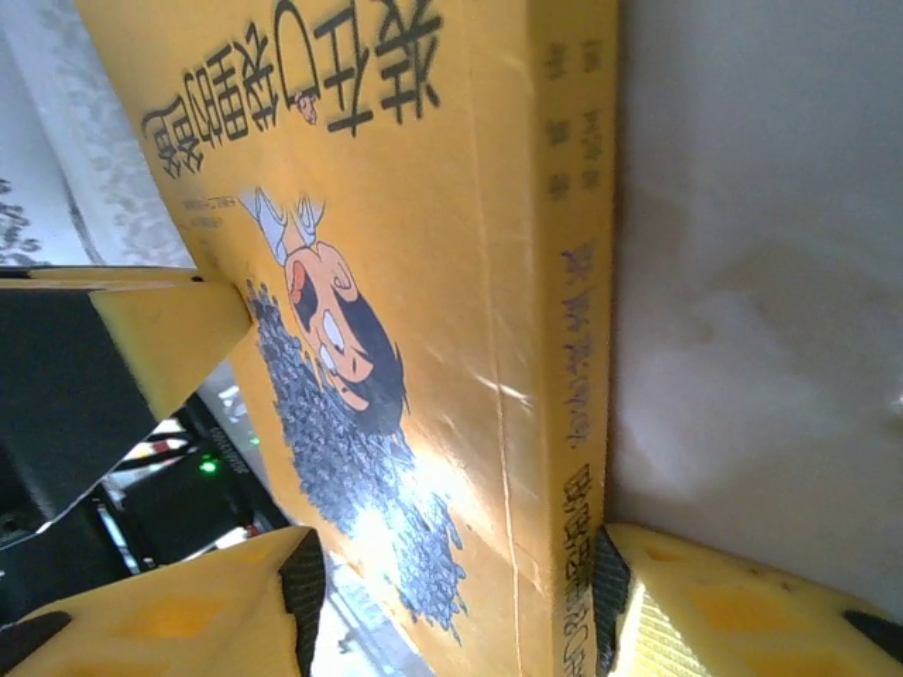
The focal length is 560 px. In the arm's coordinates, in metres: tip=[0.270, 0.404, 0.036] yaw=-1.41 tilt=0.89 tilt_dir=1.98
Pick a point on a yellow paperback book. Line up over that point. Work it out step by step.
Yellow paperback book: pixel (390, 168)
Going straight down, the gripper lands at: (484, 532)
Error right in the picture ≈ -0.020 m
Error up in the picture ≈ 0.059 m
Picture right, in the arm's axes = (cos(yaw), sin(yaw)) = (cos(-1.41), sin(-1.41)) = (0.160, -0.987)
Picture up, in the arm's axes = (-sin(yaw), cos(yaw)) = (0.987, 0.160)
Move = error right × picture right + error up × picture up = -0.020 × (0.160, -0.987) + 0.059 × (0.987, 0.160) = (0.055, 0.029) m
New position = tip + move = (0.270, 0.404) + (0.055, 0.029) = (0.325, 0.433) m
Distance to move = √(0.055² + 0.029²) = 0.062 m
Lined up to begin with (within 0.02 m)? 0.062 ≥ 0.02, so no
